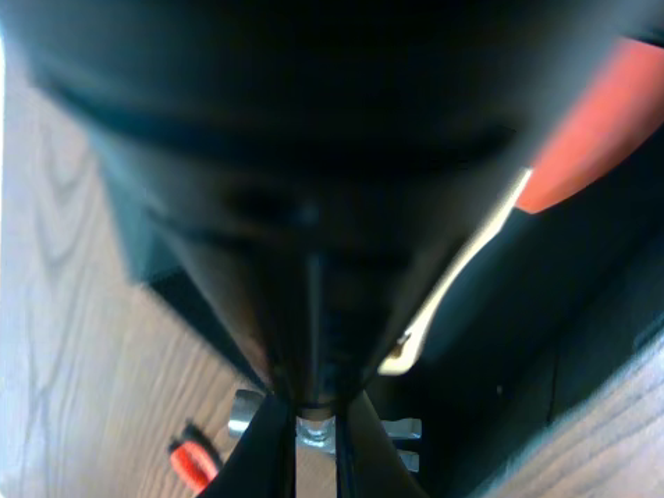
Depth of the spot at (475, 429) from the viewer? Use cm. Format: JSON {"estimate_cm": 23.4}
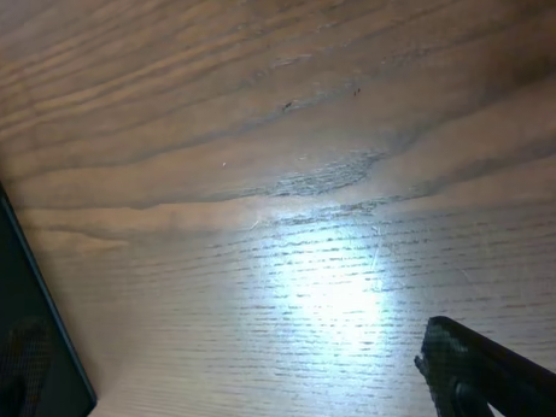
Depth of the spot at (72, 328) from the viewer? Use cm. Format: JSON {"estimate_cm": 26.8}
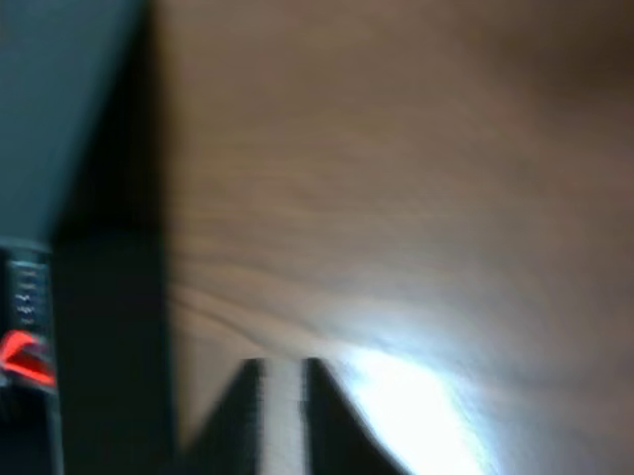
Depth of the spot at (432, 393) from the viewer? Use cm. Format: JSON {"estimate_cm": 20.3}
